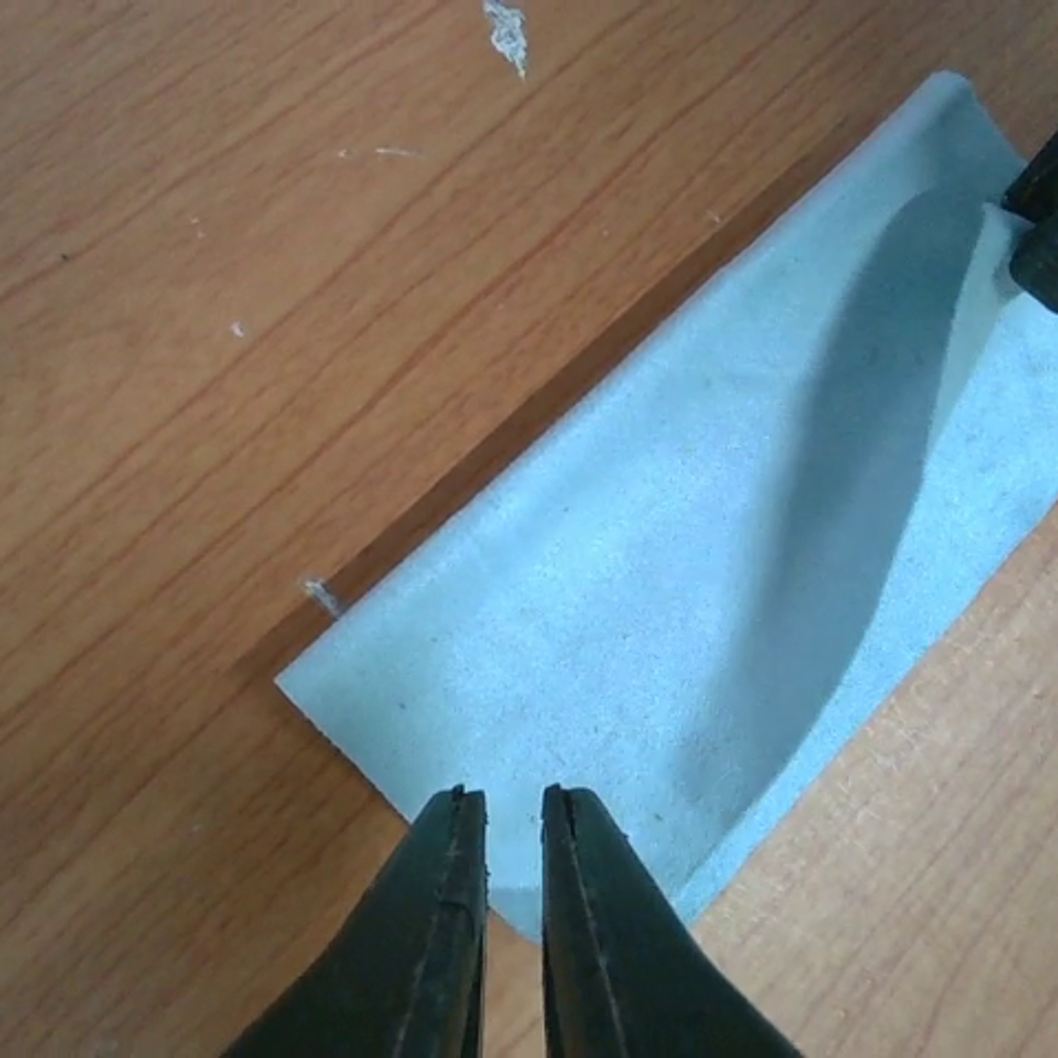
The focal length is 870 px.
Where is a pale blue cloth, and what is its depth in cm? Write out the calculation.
Position in the image: (664, 618)
Opposite edges: (613, 375), (896, 684)
Size in the image = sqrt((896 - 613)^2 + (684 - 375)^2) = 419 px
Real size ≈ 6.5 cm
Distance from the camera = focal length * real size / size in the image = 870 * 6.5 / 419 = 13.5 cm
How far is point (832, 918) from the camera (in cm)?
12.9
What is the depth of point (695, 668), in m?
0.13
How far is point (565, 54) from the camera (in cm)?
13.8
